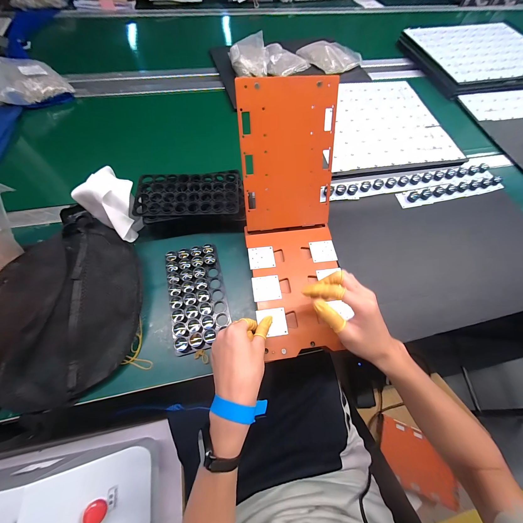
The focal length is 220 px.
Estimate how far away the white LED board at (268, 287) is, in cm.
39.4
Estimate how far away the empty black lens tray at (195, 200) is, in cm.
43.9
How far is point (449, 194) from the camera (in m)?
0.529
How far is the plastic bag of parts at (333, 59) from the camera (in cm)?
76.0
